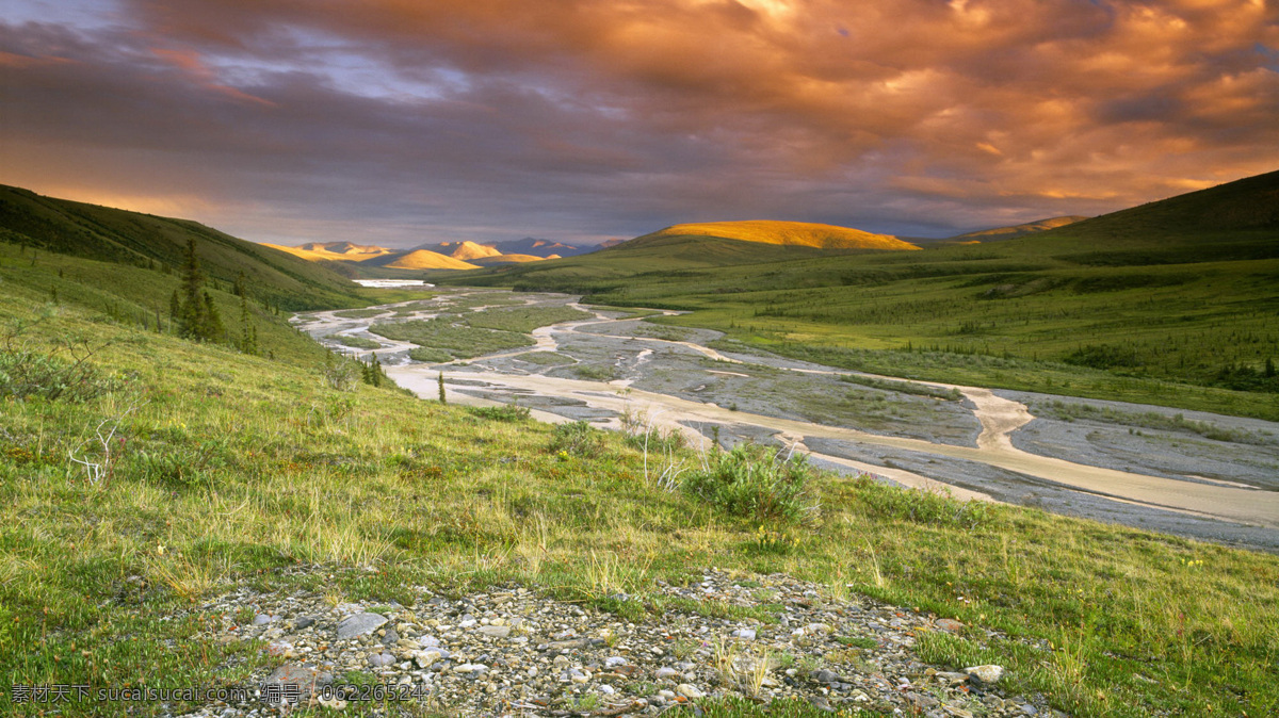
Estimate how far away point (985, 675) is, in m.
4.906
